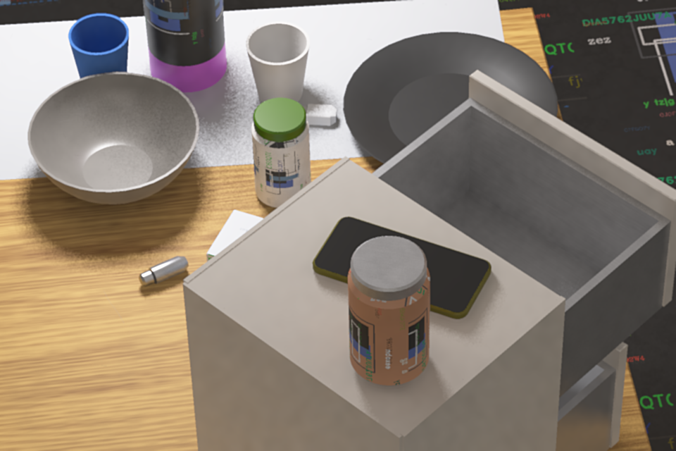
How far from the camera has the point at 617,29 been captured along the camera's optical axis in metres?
3.92

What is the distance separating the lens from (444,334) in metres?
2.25

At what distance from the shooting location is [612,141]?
3748mm

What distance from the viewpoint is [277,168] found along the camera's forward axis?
8.989ft

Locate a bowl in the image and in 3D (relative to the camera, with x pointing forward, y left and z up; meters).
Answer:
(113, 137), at (2.862, 0.248, 0.098)

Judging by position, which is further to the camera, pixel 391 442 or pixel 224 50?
pixel 224 50

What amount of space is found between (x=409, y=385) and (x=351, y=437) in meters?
0.07

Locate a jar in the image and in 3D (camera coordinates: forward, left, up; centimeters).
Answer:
(280, 150), at (272.0, 6.0, 7.9)

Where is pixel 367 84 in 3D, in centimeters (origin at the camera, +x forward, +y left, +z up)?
(290.0, -3.4, 15.8)

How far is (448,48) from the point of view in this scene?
2.94m

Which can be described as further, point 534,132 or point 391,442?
point 534,132

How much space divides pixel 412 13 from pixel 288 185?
0.35 meters

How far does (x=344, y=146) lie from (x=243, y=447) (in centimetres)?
55.9

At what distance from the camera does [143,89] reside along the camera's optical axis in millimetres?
2854

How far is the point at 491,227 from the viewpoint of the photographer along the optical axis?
8.339ft

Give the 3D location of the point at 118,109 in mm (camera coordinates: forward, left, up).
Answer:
(2864, 243, 128)

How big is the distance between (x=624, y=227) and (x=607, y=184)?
0.04 m

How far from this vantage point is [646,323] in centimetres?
350.4
